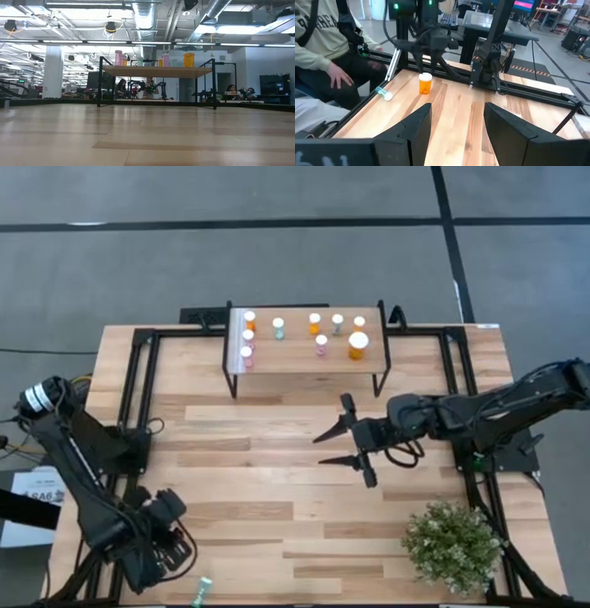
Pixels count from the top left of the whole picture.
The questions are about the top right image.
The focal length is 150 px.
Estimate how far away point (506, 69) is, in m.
1.327
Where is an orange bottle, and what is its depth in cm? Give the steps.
Pixel: (425, 84)
Endpoints: (425, 72), (425, 93)
Size in pixels = 93 - 72 = 21 px
Actual size ≈ 7.7 cm
Depth = focal length · actual size / size in pixels = 150 · 7.7 / 21 = 55.0 cm
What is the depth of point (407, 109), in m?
0.470
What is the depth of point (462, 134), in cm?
41.8
